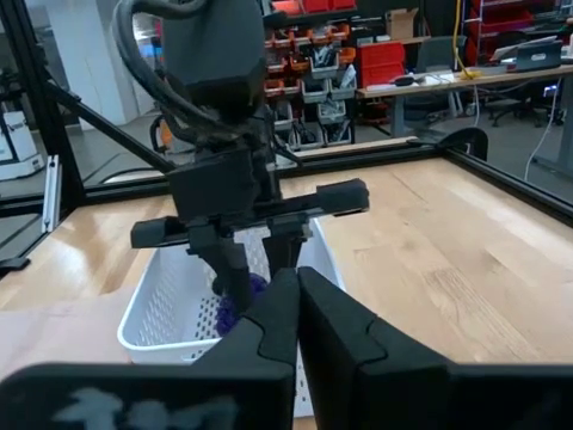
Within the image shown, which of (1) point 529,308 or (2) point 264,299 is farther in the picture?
(1) point 529,308

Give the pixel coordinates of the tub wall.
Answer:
[155,308]

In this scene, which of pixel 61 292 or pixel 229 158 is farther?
pixel 61 292

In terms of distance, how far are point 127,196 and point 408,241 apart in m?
0.601

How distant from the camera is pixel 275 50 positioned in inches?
103.00

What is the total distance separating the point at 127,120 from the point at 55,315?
212.84 inches

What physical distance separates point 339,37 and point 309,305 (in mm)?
2910

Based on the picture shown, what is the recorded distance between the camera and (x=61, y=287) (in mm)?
500

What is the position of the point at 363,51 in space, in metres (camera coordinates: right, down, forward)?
(0.557, -1.194, 2.862)

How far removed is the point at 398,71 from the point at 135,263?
116.13 inches

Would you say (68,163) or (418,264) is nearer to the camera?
(418,264)

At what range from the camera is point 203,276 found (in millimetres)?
419

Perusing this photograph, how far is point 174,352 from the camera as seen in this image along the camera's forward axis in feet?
0.809

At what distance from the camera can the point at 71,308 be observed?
0.442 m

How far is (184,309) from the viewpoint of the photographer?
1.226 ft

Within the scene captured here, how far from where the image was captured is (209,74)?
0.219m

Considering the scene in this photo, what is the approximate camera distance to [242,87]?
0.742 ft

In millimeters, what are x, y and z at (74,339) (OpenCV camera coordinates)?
(-225, 133, 387)
